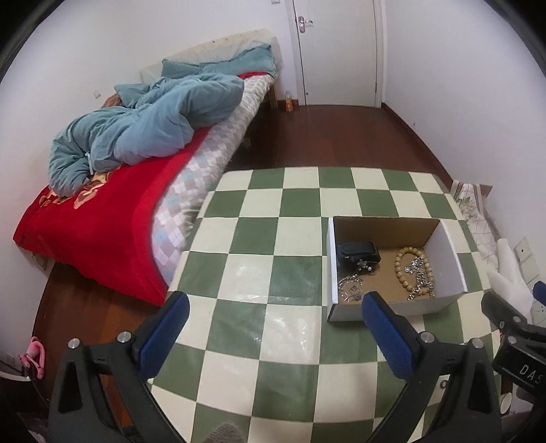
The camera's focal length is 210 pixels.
**Please determine how far apart the spot at pixel x=393, y=257 and the bench @ x=259, y=272 are. Use metres.**
~0.218 metres.

**camera to the bench @ x=259, y=272 distance pls
Use metres.**
~0.316 metres.

**In this picture, how far from the camera is the spot at pixel x=239, y=366 (metres)?**
~0.229 metres.

**What is the depth value of the spot at pixel x=200, y=185 (metres)?**
~0.505 metres.

